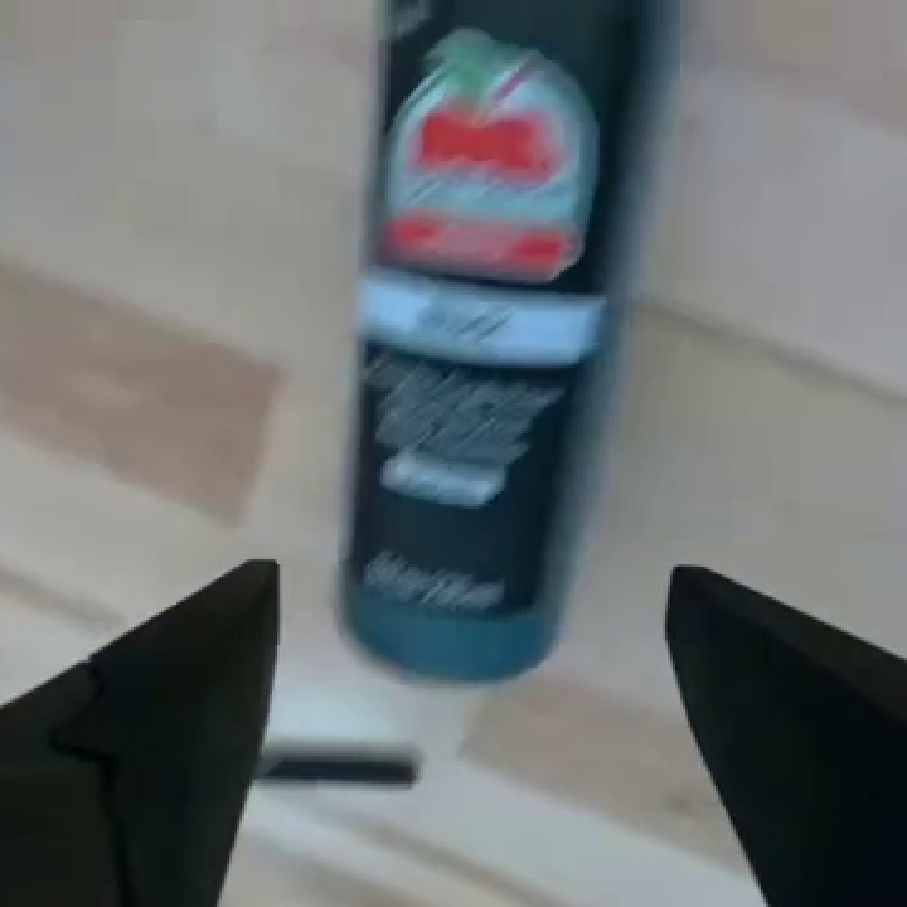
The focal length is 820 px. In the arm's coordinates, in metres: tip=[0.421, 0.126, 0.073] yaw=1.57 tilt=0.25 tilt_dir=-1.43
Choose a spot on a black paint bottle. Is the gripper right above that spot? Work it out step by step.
Black paint bottle: at (487, 328)
Going straight down, the gripper lands at: (512, 488)
Gap right in the image ≈ -0.005 m
Gap up in the image ≈ 0.028 m
Image right, in the arm's axes = (cos(yaw), sin(yaw)) = (cos(1.57), sin(1.57)) = (0.001, 1.000)
Image up, in the arm's axes = (-sin(yaw), cos(yaw)) = (-1.000, 0.001)
Move = gap right × image right + gap up × image up = -0.005 × (0.001, 1.000) + 0.028 × (-1.000, 0.001) = (-0.028, -0.005) m
New position = tip + move = (0.421, 0.126) + (-0.028, -0.005) = (0.393, 0.121) m
Length of the move = √((-0.028)² + (-0.005)²) = 0.028 m
Lined up (within 0.02 m)? 0.028 ≥ 0.02, so no
